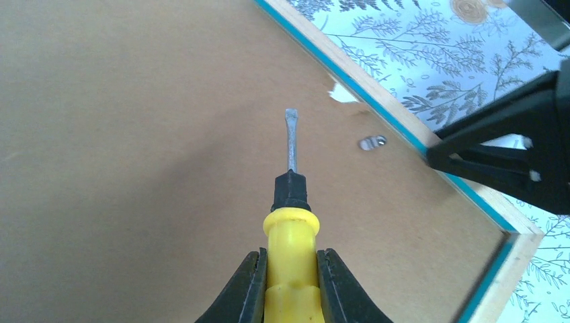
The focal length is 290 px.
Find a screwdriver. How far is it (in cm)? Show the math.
Location: (292, 225)
Endpoints: (267, 216), (314, 215)
Apparent size = sqrt((314 - 267)**2 + (216 - 215)**2) = 47 px
True size ~ 1.6 cm
Distance = focal length * true size / apparent size = 290 * 1.6 / 47 = 9.9 cm
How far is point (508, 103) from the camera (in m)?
0.173
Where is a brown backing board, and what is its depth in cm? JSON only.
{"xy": [151, 87], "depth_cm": 20.6}
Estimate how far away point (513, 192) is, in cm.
17.4
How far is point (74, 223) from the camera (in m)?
0.177
